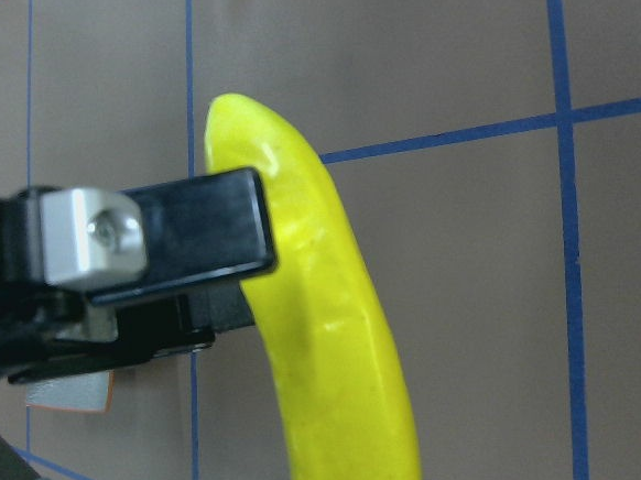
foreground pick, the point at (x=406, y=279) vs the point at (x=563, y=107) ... the point at (x=563, y=107)
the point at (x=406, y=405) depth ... 13.2 cm
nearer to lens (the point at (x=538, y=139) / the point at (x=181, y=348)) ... the point at (x=181, y=348)
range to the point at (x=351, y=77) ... 47.0 cm
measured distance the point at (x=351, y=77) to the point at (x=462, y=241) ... 18.4 cm
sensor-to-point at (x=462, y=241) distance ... 41.0 cm
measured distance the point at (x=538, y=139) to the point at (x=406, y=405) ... 30.6 cm
